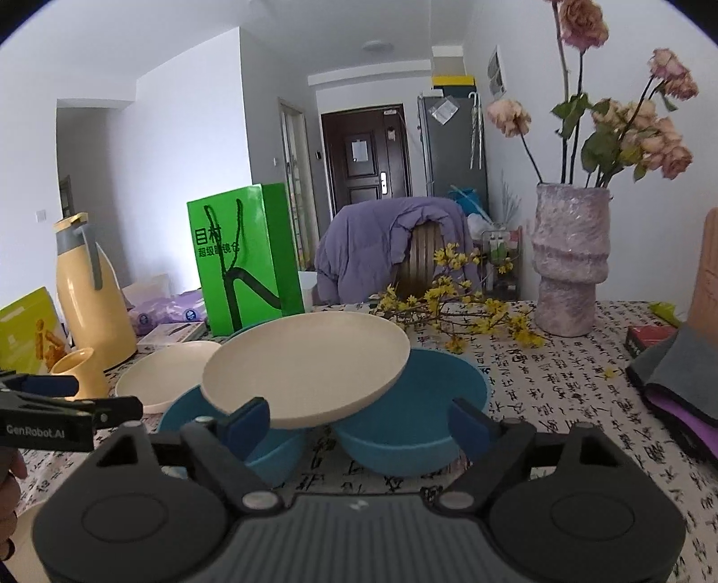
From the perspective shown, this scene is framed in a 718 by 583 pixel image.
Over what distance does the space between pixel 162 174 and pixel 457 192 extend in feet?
9.045

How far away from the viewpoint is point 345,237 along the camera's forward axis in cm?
117.2

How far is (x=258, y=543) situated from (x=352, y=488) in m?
0.256

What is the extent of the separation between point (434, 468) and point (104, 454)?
0.239m

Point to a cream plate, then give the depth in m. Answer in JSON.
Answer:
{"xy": [310, 366], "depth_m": 0.325}

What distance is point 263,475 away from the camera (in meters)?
0.229

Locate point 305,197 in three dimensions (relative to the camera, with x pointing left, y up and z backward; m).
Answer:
(0.692, 1.600, -3.982)

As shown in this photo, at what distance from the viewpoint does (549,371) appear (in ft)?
1.283

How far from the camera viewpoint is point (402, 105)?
3923 mm

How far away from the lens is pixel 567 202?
0.389 meters

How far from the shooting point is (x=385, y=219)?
1.146 metres

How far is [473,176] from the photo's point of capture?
266.4 centimetres

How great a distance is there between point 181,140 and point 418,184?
3.147 metres

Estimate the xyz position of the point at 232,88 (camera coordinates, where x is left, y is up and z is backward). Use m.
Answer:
(1.103, 2.036, -2.194)

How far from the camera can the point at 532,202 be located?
156.6 centimetres

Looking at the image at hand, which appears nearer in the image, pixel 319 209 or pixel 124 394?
pixel 124 394

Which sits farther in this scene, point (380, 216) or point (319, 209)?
point (319, 209)

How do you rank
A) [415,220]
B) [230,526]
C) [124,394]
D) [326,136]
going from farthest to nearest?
[326,136] → [415,220] → [124,394] → [230,526]
